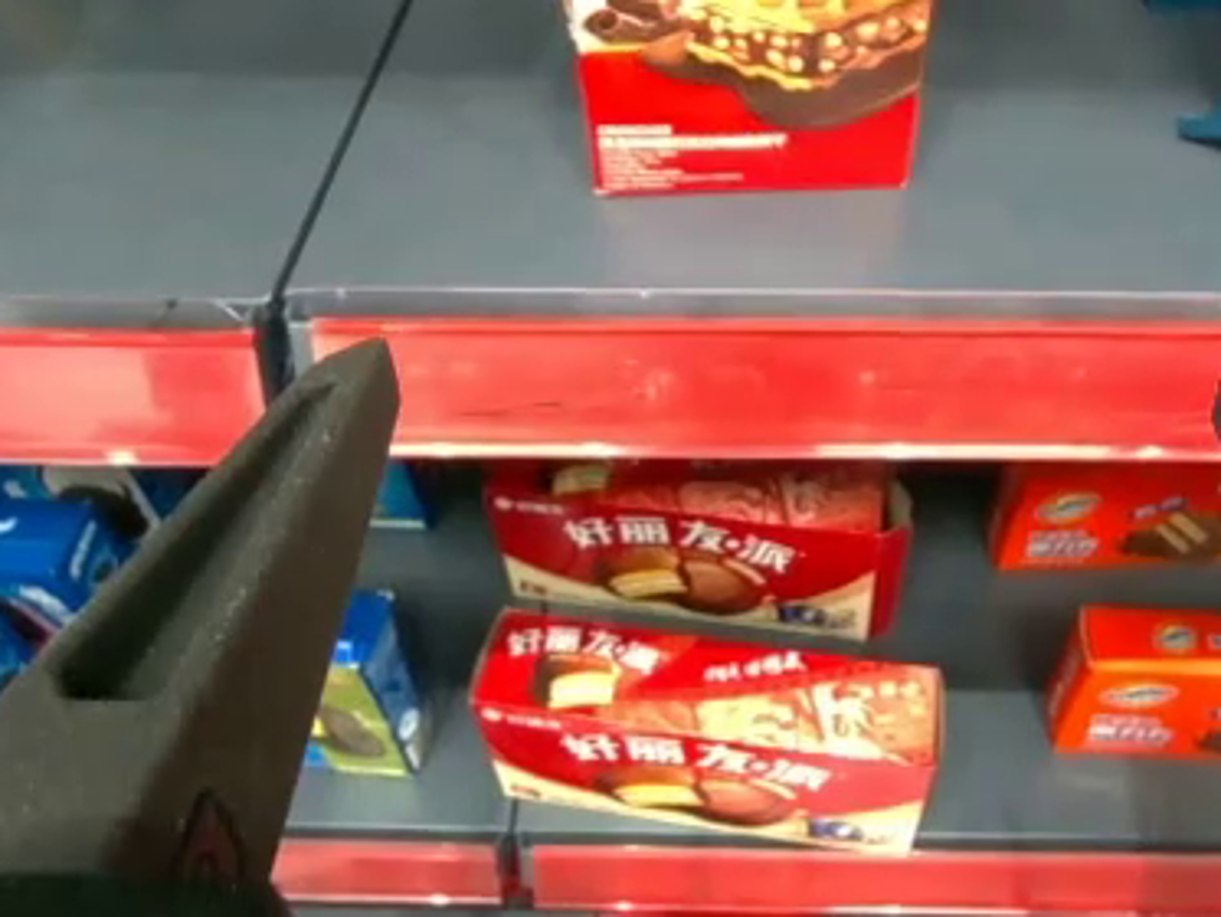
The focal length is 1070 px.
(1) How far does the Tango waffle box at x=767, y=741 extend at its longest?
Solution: Around 0.231 m.
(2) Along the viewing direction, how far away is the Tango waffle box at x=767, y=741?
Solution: Around 0.525 m.
